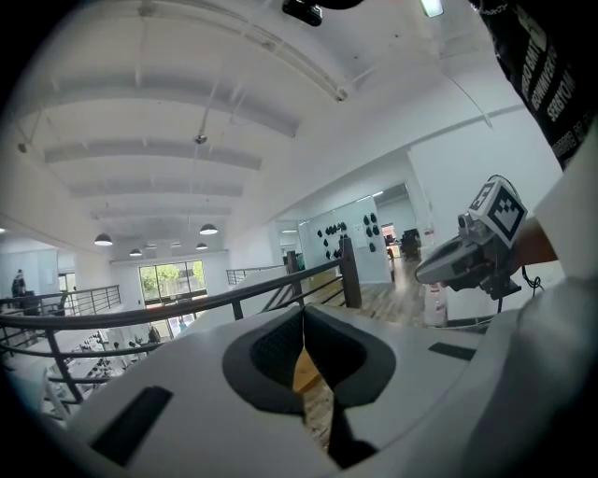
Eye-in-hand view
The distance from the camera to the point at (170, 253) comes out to 4.49 m.
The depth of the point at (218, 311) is 1.94 m.
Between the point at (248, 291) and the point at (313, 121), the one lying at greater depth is the point at (313, 121).
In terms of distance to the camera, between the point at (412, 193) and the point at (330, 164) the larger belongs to the point at (412, 193).
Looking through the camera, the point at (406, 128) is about 1.19 m away.
